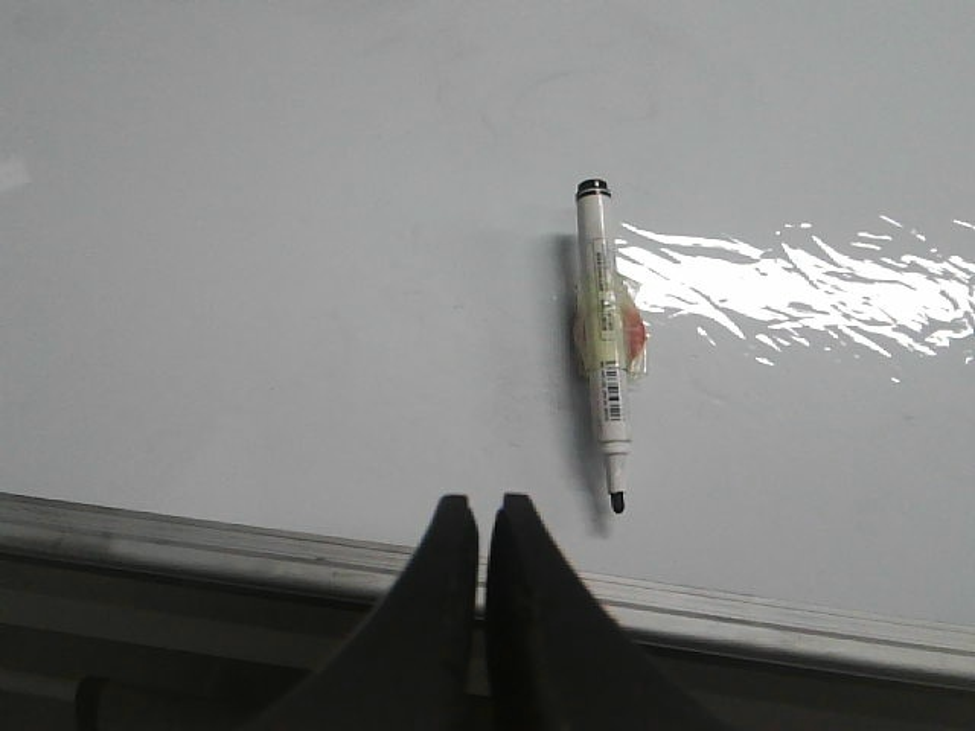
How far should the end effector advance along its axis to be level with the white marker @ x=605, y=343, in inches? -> around 7.0 inches
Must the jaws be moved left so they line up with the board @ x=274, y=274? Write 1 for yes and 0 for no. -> 1
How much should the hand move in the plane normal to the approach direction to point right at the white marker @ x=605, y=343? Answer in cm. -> right by 4.9 centimetres, then down by 3.5 centimetres
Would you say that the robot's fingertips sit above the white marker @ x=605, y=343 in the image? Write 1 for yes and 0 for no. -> 0
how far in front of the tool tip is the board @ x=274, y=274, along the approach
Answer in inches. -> around 8.7 inches
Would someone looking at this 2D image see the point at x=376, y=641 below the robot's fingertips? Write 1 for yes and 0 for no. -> 1
